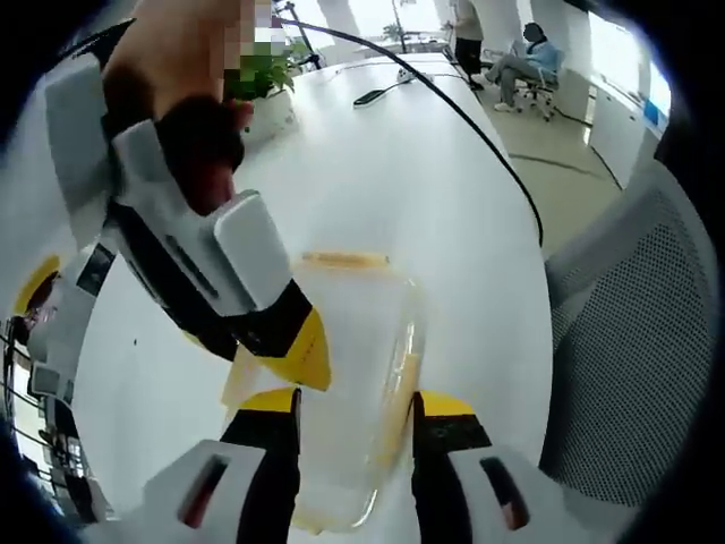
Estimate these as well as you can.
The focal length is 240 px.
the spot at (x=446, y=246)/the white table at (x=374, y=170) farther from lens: The white table at (x=374, y=170)
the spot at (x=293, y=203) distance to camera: 33.3 centimeters
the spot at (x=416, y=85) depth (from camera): 52.4 centimeters
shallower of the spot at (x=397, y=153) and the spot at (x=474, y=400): The spot at (x=474, y=400)
